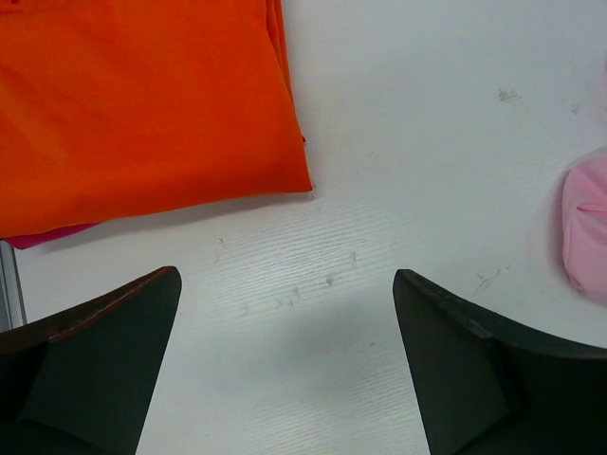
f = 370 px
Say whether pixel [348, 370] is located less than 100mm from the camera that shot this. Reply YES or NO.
NO.
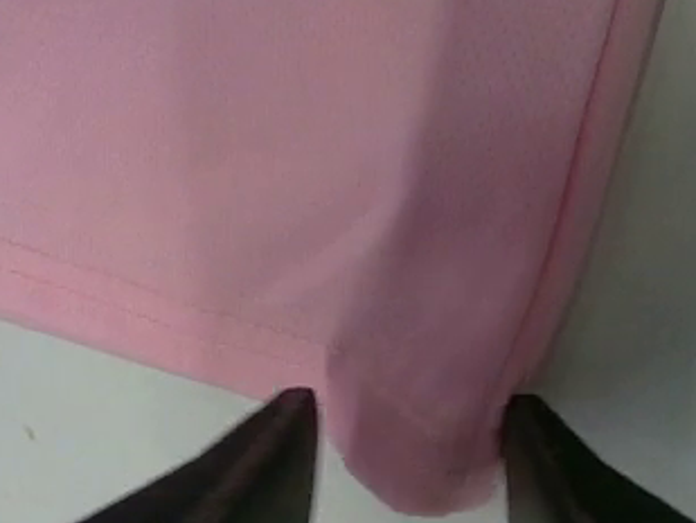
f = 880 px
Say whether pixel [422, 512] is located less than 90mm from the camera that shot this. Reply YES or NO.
NO.
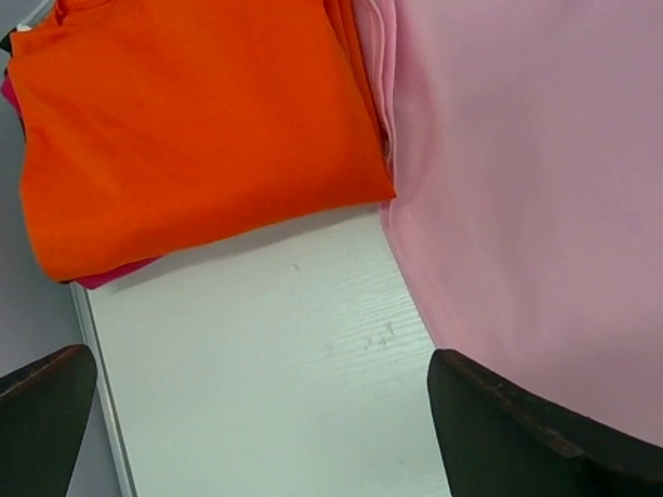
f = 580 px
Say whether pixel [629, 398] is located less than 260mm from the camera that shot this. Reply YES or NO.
NO.
